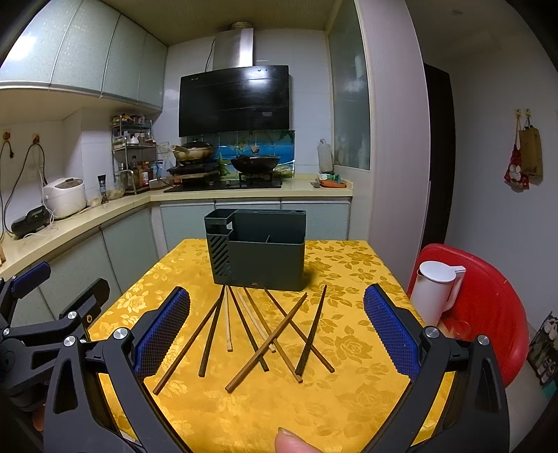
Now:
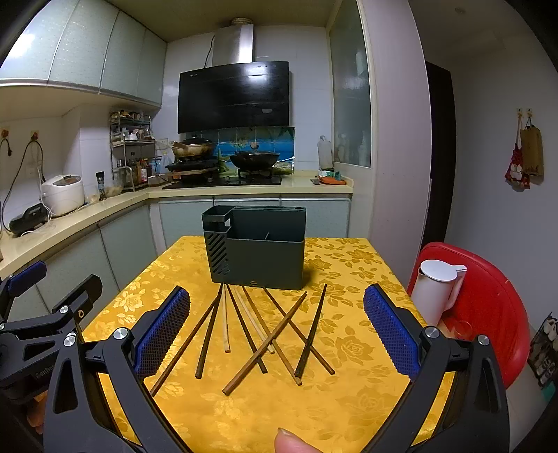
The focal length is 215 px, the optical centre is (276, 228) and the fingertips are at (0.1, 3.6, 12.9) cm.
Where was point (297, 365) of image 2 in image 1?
[298, 363]
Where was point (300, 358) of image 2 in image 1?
[300, 356]
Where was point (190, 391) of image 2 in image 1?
[193, 388]
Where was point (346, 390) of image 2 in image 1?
[345, 387]
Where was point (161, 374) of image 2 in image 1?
[165, 373]
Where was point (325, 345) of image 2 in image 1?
[325, 344]
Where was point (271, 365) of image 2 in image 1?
[272, 363]
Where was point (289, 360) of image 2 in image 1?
[290, 359]
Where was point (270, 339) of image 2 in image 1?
[271, 339]
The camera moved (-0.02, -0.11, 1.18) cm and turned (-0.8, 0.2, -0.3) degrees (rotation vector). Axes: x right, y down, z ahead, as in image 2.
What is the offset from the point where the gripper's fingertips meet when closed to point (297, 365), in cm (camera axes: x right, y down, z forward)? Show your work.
In image 1: (298, 363)
Lens distortion: too large to triangulate
Estimated depth ≈ 25.3 cm
Right of the camera ≈ 2.9 cm
Down from the camera ≈ 19.0 cm
From the fingertips = (right, down, depth) - fingertips = (2.9, 19.0, 25.3) - (0.1, 3.6, 12.9) = (2.8, 15.4, 12.4) cm
Would the fingertips close on that exact spot? no
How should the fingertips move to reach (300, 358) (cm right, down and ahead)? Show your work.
In image 1: (300, 356)
Lens distortion: too large to triangulate
Estimated depth ≈ 26.7 cm
Right of the camera ≈ 3.3 cm
Down from the camera ≈ 18.6 cm
From the fingertips = (right, down, depth) - fingertips = (3.3, 18.6, 26.7) - (0.1, 3.6, 12.9) = (3.2, 15.0, 13.8) cm
Would the fingertips close on that exact spot? no
